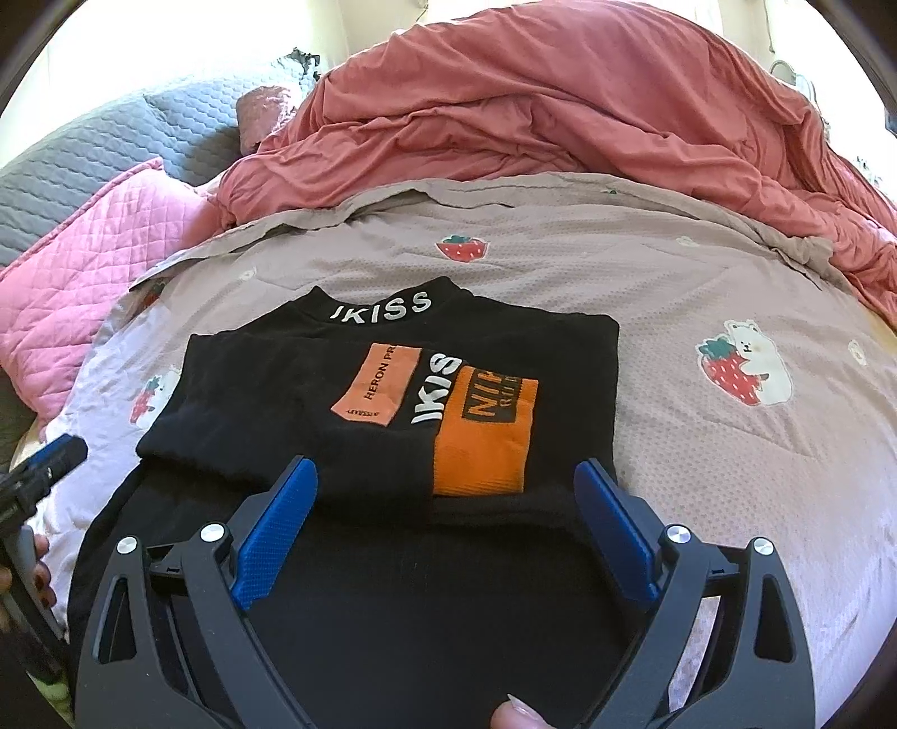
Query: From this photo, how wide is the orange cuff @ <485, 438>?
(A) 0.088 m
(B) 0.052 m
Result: B
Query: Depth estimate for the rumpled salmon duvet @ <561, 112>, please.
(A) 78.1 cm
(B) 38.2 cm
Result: B
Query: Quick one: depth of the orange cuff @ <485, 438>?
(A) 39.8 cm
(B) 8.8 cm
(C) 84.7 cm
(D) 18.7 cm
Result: D
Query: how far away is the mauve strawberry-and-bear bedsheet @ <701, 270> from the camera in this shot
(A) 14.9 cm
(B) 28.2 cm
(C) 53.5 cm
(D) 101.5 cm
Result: B
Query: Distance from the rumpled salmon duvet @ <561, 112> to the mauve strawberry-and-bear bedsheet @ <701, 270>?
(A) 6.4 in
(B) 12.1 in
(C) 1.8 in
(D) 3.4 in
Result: B
